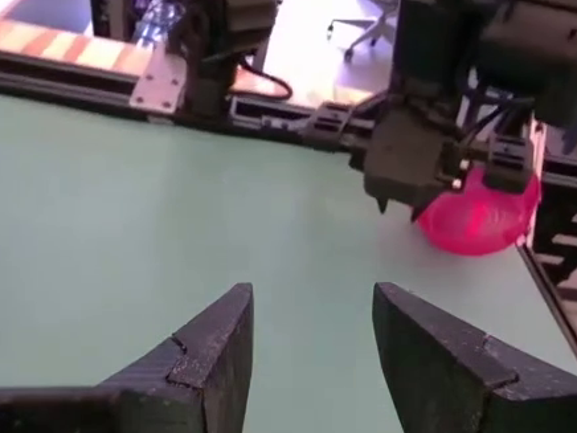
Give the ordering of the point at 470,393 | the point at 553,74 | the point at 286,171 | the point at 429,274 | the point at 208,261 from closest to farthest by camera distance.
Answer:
the point at 470,393 < the point at 553,74 < the point at 208,261 < the point at 429,274 < the point at 286,171

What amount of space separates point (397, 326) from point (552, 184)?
609 mm

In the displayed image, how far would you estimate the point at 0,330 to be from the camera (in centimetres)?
28.5

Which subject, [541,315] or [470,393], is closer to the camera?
[470,393]

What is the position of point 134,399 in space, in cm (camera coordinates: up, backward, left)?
(-1.6, -3.7, 1.4)

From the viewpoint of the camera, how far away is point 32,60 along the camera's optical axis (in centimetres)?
50.8

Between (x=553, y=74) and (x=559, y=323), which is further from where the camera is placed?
(x=559, y=323)

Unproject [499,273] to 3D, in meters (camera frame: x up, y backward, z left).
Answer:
(-0.059, -0.450, -0.219)

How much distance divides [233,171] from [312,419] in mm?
271

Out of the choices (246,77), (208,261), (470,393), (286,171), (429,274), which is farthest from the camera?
(246,77)

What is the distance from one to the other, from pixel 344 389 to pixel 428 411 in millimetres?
255

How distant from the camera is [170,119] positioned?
1.642 ft

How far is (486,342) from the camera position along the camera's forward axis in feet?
0.24

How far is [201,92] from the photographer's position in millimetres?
480

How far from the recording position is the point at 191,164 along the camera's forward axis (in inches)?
18.22

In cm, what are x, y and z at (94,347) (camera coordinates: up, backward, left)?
(-9.2, -29.3, 13.6)

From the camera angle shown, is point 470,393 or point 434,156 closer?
point 470,393

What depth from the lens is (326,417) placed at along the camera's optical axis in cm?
29.6

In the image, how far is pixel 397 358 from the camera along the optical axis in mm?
89

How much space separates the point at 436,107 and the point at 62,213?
0.32 m

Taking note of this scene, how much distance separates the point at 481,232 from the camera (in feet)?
1.35

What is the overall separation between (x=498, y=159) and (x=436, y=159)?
0.218 feet

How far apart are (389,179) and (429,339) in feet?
0.79
